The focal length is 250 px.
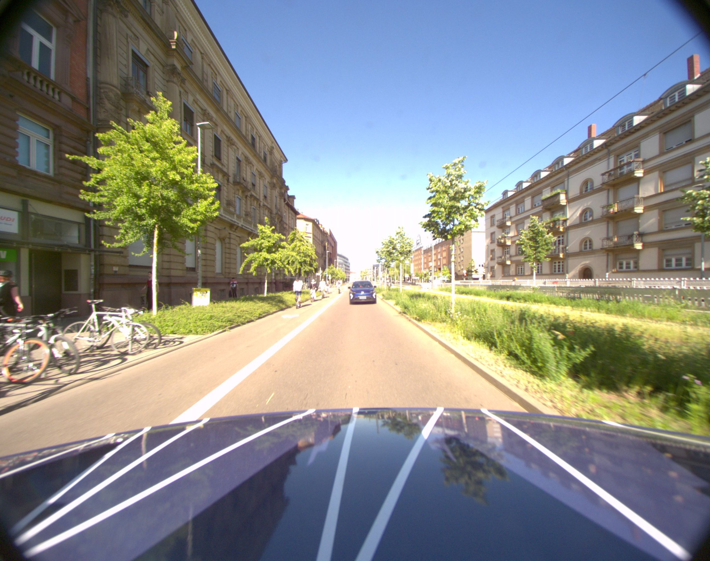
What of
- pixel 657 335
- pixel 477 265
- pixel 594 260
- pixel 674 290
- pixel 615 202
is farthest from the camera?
pixel 477 265

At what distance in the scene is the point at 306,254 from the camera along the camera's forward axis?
26.8 metres

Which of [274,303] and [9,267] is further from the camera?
[274,303]

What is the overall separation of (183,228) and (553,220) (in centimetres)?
3777

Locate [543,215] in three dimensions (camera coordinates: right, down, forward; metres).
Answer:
(25.20, -9.12, 33.61)

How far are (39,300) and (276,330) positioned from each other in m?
8.90

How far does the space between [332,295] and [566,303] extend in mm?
19876

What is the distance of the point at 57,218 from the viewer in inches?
359

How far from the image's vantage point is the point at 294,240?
28.7 m

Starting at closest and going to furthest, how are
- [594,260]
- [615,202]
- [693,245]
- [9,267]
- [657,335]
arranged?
[657,335] → [9,267] → [693,245] → [615,202] → [594,260]

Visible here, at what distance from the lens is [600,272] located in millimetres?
25604

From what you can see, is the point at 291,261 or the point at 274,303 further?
the point at 291,261

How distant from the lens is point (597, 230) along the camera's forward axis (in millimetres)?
25927

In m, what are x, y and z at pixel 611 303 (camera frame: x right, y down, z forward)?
(13.94, 1.09, 13.64)

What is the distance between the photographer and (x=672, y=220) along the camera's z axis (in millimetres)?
19783

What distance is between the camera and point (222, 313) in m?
9.28

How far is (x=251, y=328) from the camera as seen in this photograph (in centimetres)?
933

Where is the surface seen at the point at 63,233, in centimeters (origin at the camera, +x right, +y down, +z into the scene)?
(-1149, -197, 980)

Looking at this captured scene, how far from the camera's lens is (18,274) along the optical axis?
802cm

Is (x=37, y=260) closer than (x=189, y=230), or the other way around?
(x=189, y=230)

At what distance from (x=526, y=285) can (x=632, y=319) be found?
14.3 m

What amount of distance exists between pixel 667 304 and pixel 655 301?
42 centimetres

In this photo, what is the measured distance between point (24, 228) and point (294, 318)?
926 cm
